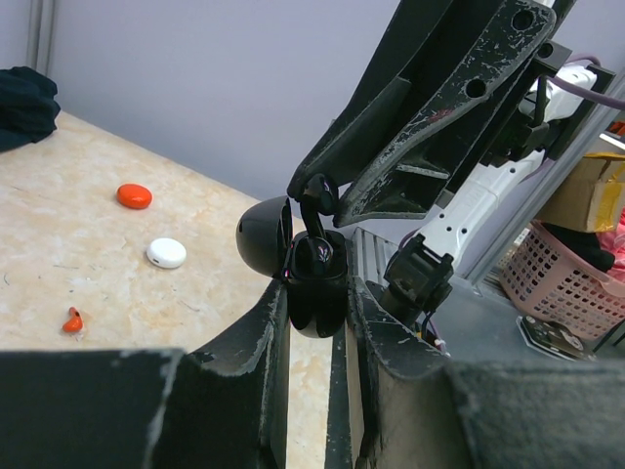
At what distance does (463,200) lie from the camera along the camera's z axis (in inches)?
20.03

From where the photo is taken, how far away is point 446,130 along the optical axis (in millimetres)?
179

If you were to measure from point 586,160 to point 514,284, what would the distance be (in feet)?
1.024

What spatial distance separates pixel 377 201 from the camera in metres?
0.162

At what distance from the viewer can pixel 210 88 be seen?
75.2cm

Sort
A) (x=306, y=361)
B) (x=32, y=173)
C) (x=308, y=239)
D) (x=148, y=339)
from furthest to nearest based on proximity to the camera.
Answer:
(x=32, y=173), (x=306, y=361), (x=148, y=339), (x=308, y=239)

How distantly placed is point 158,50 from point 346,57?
0.360 meters

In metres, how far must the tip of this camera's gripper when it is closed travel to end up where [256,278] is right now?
0.421

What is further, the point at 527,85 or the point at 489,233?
the point at 489,233

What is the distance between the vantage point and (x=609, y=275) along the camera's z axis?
783 millimetres

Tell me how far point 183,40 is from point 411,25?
0.689m

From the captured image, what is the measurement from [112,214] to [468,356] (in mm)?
594

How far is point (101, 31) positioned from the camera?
0.720 meters

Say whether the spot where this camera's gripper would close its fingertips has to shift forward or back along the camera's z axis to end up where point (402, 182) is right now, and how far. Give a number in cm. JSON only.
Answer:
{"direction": "forward", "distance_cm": 2.8}

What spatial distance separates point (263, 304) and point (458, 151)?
12.2 cm

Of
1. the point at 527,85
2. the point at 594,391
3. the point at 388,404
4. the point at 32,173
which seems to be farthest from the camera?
the point at 32,173

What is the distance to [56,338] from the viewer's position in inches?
13.85

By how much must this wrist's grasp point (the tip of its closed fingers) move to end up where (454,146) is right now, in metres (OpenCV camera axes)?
(0.064, -0.061, 0.030)

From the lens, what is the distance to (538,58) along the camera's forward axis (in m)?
0.166

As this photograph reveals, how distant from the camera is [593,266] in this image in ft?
2.537

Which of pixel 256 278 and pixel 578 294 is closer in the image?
pixel 256 278

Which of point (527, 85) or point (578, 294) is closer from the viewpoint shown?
point (527, 85)

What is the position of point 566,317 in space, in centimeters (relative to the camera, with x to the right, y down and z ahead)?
(55.7, 18.3, 84.4)

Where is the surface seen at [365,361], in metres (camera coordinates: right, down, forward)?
(0.011, 0.029, 0.089)

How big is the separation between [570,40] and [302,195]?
75.8 cm

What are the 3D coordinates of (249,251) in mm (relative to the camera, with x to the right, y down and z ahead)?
(-22, 5, 124)

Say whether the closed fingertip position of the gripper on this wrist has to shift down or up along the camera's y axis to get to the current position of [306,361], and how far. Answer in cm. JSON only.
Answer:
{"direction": "down", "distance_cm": 13.6}
